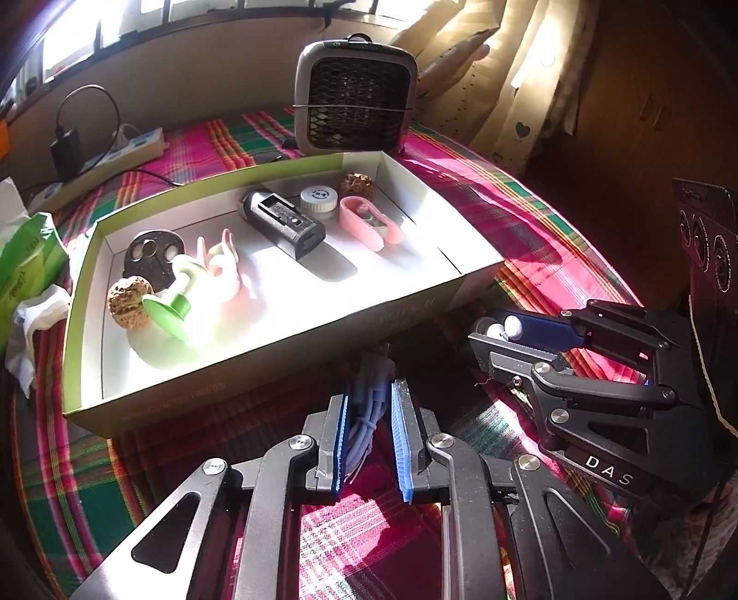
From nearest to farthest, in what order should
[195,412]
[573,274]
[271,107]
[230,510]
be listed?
[230,510] < [195,412] < [573,274] < [271,107]

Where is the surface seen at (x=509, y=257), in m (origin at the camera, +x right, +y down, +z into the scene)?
(0.120, -0.048, 0.216)

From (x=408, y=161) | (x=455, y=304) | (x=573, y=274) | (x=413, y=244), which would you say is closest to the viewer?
(x=455, y=304)

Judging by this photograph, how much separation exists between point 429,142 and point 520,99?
1.744ft

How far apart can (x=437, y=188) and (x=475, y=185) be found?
6.0 centimetres

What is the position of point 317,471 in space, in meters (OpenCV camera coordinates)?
(-0.014, 0.044, 0.070)

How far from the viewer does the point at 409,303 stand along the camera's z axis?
129 mm

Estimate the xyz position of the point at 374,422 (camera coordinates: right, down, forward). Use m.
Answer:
(0.003, 0.045, 0.113)

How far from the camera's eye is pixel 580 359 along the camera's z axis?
0.165 meters

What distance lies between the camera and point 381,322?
0.129 m

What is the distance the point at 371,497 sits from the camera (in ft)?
0.339

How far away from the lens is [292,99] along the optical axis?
0.427 m

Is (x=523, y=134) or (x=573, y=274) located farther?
(x=523, y=134)

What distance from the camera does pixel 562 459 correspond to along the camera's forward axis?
0.072 metres

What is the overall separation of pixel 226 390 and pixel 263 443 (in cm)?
2.8

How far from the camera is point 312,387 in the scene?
12.9 cm

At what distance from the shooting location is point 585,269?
0.238 m

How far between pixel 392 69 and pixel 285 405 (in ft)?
0.923

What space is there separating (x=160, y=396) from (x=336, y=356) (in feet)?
0.270

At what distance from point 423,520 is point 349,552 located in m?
0.035

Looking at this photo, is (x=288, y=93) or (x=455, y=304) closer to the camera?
(x=455, y=304)

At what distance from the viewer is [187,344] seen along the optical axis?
12.6cm
